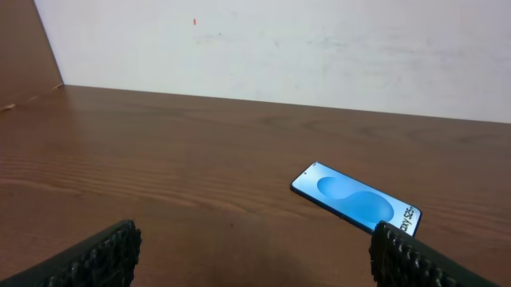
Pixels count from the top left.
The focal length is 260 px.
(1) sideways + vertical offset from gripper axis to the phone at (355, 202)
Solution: right by 12.7 centimeters, down by 14.3 centimeters
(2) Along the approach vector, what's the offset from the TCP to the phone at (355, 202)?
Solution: 19.7 centimeters
